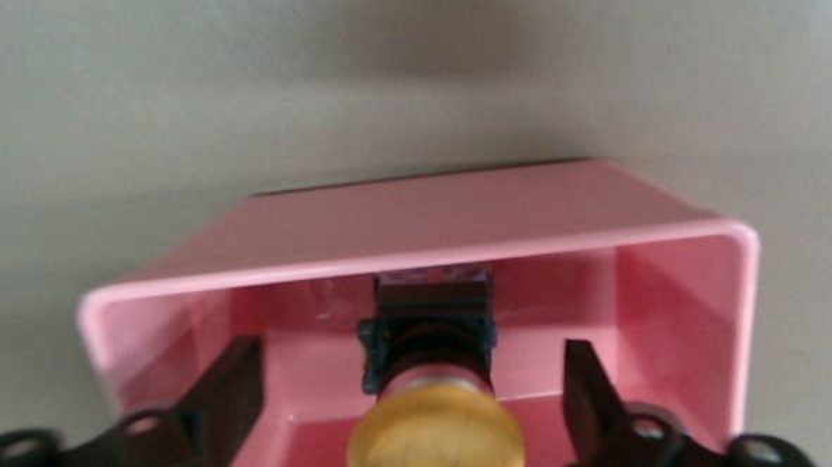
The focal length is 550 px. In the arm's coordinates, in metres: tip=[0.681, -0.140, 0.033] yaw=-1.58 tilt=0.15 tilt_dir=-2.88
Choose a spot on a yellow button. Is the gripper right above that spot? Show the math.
Yellow button: pixel (430, 438)
Where the gripper would land: (419, 299)
Error right in the image ≈ 0.003 m
Error up in the image ≈ 0.013 m (measured in the arm's xy plane; from this camera angle, the point appears below the landing spot)
Image right, in the arm's axes = (cos(yaw), sin(yaw)) = (cos(-1.58), sin(-1.58)) = (-0.009, -1.000)
Image up, in the arm's axes = (-sin(yaw), cos(yaw)) = (1.000, -0.009)
Move = error right × image right + error up × image up = 0.003 × (-0.009, -1.000) + 0.013 × (1.000, -0.009) = (0.013, -0.003) m
Target = tip + move = (0.681, -0.140) + (0.013, -0.003) = (0.694, -0.143) m
Distance to move = √(0.013² + (-0.003)²) = 0.013 m
Lined up (within 0.02 m)? 0.013 < 0.02, so yes
